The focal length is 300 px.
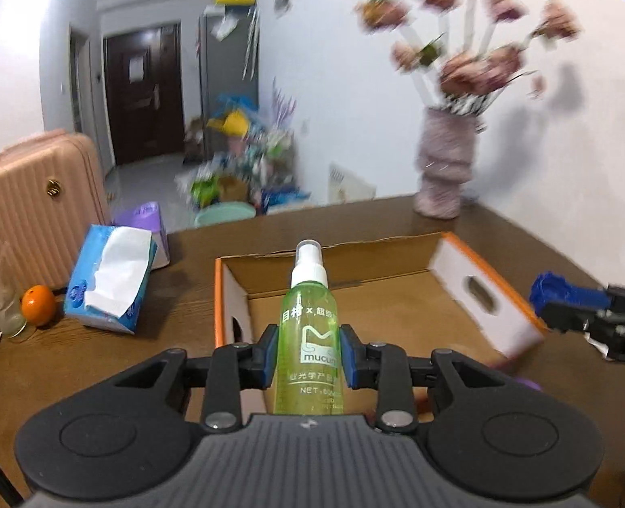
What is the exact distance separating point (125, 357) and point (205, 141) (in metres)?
2.952

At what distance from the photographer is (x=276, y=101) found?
2.184 meters

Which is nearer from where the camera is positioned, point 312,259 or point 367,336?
point 312,259

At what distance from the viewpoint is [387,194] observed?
3.868 ft

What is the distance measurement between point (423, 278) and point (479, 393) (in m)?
0.395

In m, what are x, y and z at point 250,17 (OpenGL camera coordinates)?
(-0.587, 2.253, -2.173)

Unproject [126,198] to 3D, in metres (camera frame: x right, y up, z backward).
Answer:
(-2.005, 0.601, -2.777)

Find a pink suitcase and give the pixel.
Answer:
(37, 198)

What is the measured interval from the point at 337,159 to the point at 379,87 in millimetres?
502

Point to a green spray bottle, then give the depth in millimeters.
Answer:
(310, 332), 136 millimeters

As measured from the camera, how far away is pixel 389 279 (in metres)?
0.433

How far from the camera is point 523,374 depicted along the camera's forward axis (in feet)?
0.907

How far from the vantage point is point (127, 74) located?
3.140 metres

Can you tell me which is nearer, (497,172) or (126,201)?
(497,172)

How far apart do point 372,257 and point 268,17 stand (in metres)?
2.583

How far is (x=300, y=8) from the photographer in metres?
1.436

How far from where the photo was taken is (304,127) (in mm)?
1792

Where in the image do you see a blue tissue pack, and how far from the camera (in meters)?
[110,279], 0.308 meters

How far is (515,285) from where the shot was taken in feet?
1.388

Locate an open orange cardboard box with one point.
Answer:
[485,267]
